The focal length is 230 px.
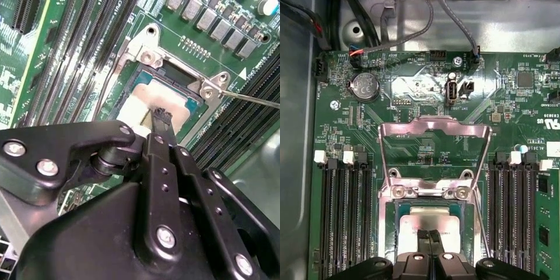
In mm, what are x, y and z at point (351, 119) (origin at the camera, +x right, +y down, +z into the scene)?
(-53, -16, 178)

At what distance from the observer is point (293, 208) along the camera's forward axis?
0.155 meters

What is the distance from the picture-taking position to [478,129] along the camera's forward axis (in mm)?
124

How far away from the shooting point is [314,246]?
6.65 inches

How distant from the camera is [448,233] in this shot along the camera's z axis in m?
0.163

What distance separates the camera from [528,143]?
176 millimetres

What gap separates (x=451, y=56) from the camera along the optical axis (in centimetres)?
18.1

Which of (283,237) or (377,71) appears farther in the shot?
(377,71)

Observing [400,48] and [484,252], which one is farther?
[400,48]

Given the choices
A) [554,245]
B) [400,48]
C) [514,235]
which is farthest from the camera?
[400,48]

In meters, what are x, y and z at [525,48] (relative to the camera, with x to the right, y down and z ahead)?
(0.088, -0.077, 0.195)

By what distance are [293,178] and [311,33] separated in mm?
110

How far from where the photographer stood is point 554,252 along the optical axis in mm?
143

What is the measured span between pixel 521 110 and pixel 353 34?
0.502 ft

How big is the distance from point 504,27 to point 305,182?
20.4cm

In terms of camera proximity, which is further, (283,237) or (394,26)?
(394,26)

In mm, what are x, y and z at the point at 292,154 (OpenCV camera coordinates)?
(-87, 10, 154)

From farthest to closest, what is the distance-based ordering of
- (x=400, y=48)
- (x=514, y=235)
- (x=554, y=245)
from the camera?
(x=400, y=48)
(x=514, y=235)
(x=554, y=245)

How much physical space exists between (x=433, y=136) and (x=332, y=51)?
106mm

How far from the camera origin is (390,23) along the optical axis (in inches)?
7.87

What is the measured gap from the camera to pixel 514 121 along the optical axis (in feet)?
0.580

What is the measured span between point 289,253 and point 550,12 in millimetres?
275

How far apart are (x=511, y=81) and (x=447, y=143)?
69 mm
